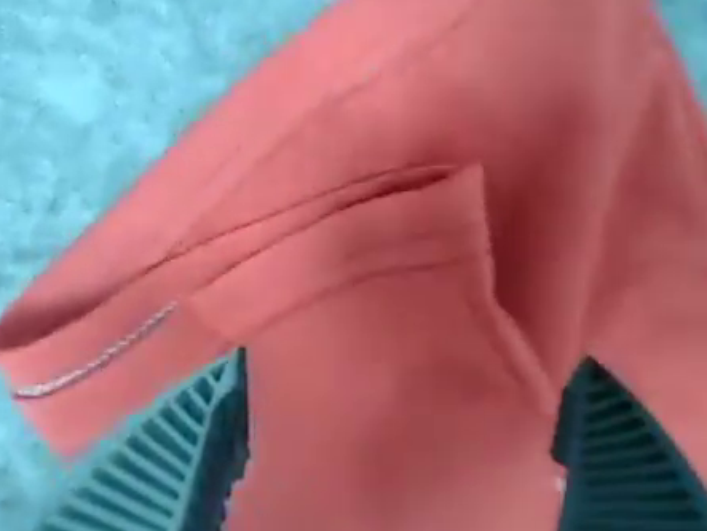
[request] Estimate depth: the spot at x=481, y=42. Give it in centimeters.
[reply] 17.6
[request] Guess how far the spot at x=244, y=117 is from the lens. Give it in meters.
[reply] 0.168
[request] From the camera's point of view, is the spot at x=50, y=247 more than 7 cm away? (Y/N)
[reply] Y
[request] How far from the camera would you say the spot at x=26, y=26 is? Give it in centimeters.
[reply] 15.4
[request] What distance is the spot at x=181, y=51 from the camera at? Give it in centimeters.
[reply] 16.2
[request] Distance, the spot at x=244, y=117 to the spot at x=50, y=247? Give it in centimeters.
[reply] 5.7
